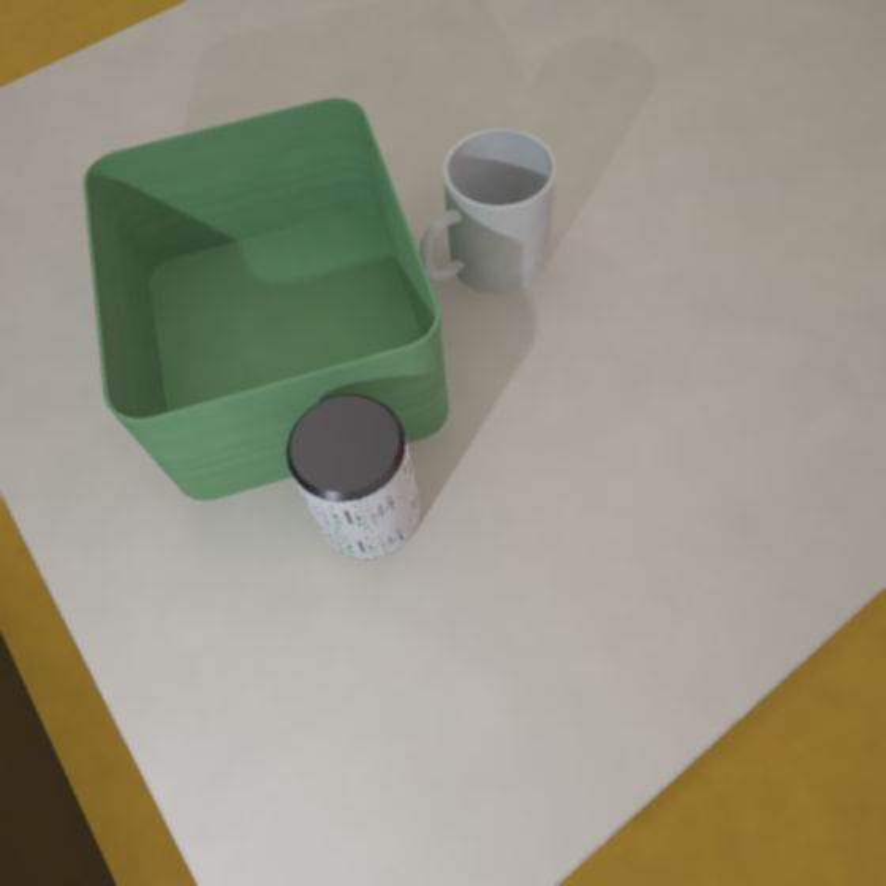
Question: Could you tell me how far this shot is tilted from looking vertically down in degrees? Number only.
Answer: 28

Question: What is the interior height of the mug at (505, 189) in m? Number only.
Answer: 0.09

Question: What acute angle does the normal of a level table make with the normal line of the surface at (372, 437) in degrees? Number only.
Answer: 0

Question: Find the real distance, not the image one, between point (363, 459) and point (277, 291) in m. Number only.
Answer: 0.26

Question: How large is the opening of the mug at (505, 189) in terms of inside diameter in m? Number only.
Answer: 0.08

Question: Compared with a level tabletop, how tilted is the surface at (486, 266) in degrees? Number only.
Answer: 89

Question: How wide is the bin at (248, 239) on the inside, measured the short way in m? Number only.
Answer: 0.21

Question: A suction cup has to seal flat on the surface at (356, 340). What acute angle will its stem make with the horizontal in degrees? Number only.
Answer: 90

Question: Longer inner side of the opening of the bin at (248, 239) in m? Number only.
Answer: 0.24

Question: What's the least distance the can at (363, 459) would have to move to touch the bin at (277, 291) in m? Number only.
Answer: 0.01

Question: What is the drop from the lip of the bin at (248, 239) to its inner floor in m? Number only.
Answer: 0.12

